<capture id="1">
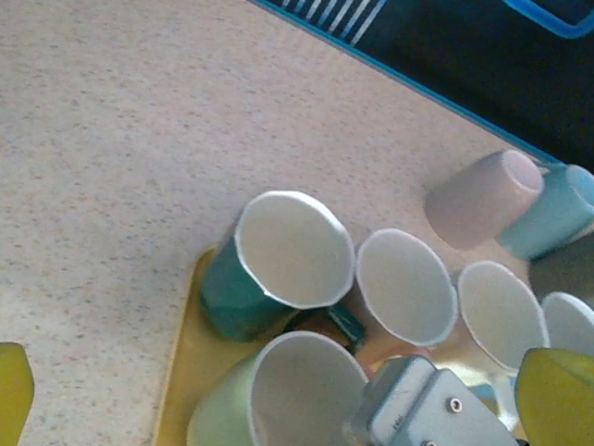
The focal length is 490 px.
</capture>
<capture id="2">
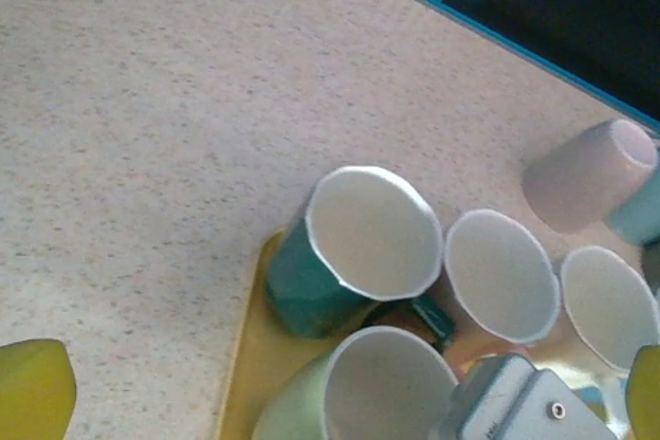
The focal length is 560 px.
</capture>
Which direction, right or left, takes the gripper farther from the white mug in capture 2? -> left
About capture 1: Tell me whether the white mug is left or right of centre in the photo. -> right
